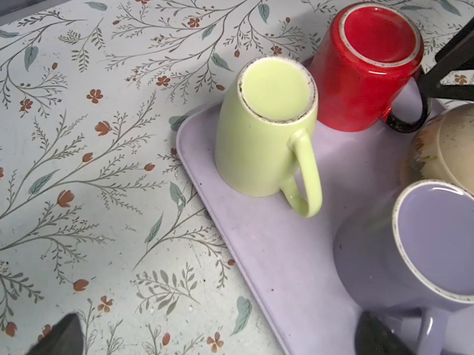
The axial distance from the jaws to the handle @ <308, 207> is 14.7 cm.
The axial distance from the jaws to the red mug @ <366, 63> is 20.6 cm.
The axial distance from the jaws to the lilac tray @ <279, 243> is 15.8 cm.
